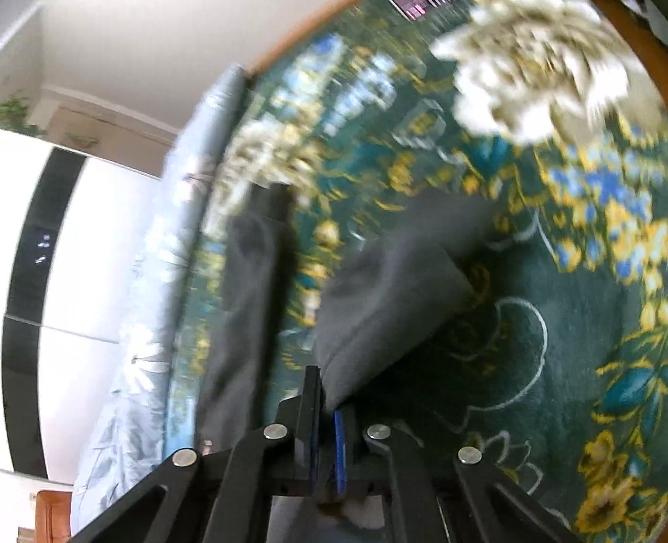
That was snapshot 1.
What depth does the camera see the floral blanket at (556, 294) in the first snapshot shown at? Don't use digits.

fourteen centimetres

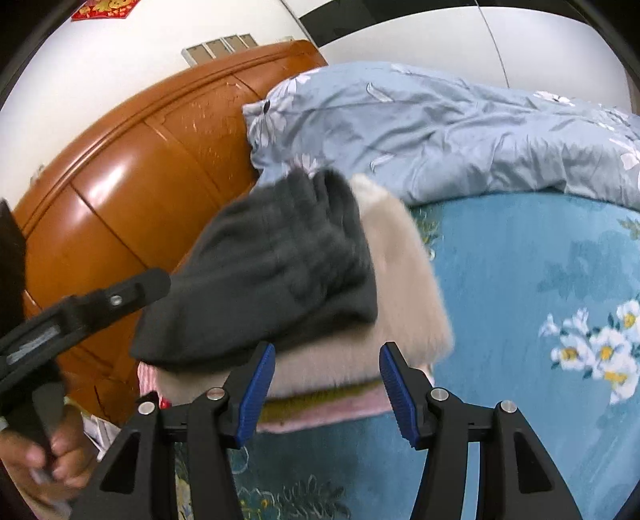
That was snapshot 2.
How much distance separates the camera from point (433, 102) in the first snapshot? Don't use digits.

twenty-three centimetres

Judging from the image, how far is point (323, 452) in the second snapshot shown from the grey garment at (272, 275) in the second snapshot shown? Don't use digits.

twenty-four centimetres

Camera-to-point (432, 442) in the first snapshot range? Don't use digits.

sixteen centimetres

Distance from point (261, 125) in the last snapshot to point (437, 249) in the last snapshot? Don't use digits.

fifty-six centimetres

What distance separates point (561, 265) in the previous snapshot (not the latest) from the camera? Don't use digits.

fourteen centimetres

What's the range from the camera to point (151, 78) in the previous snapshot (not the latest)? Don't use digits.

one hundred ninety-one centimetres

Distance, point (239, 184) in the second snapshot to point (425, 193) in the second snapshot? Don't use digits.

fifty-two centimetres

